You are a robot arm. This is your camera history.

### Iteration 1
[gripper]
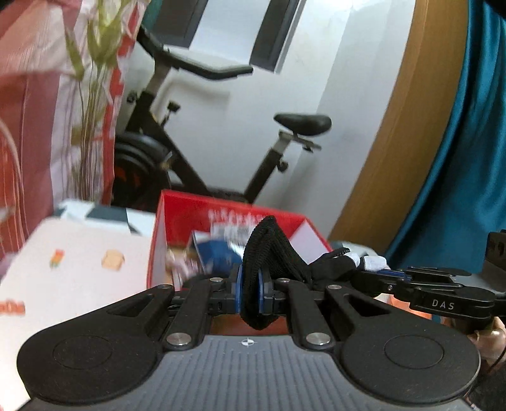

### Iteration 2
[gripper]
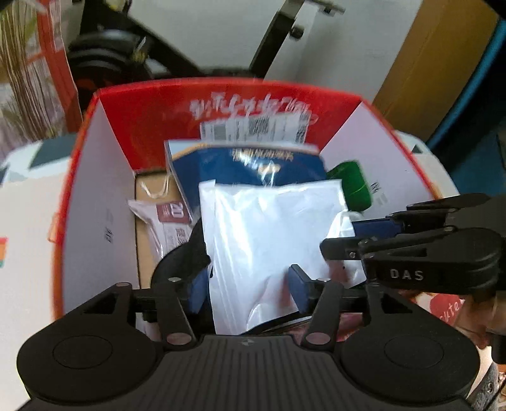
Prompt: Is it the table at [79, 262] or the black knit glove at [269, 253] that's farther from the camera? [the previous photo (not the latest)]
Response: The table, by depth.

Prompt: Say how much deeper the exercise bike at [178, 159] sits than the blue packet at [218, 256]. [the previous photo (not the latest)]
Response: The exercise bike at [178, 159] is farther by 557 millimetres.

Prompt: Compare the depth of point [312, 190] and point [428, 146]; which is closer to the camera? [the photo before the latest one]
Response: Point [428, 146] is in front.

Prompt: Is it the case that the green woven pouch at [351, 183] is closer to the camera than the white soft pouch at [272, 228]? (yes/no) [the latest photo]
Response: no

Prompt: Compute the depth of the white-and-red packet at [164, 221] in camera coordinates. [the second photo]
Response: The depth is 195 millimetres.

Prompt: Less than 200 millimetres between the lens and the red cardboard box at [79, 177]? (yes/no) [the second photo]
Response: yes

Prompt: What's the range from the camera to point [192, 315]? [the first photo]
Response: It's 75 millimetres away.

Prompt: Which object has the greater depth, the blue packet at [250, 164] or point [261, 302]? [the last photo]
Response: The blue packet at [250, 164], it's more distant.

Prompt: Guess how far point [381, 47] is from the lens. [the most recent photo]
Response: The depth is 496 millimetres.

